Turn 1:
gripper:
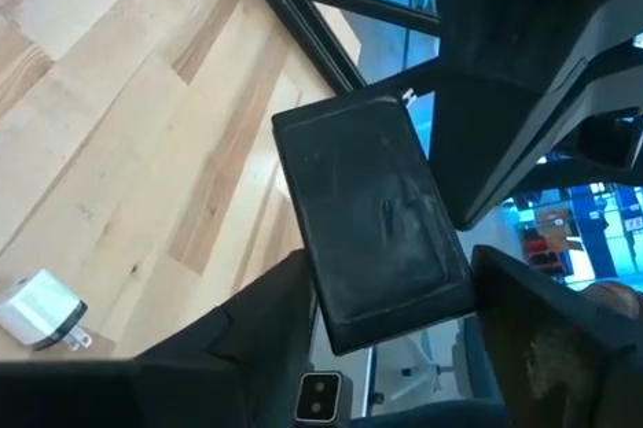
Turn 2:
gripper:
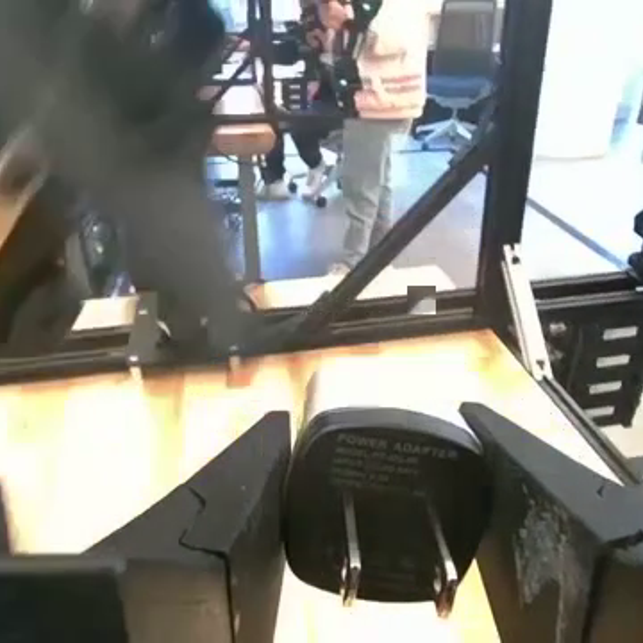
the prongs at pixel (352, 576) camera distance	79 millimeters
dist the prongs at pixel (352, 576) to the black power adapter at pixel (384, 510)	11 millimeters
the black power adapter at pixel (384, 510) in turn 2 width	30 millimeters
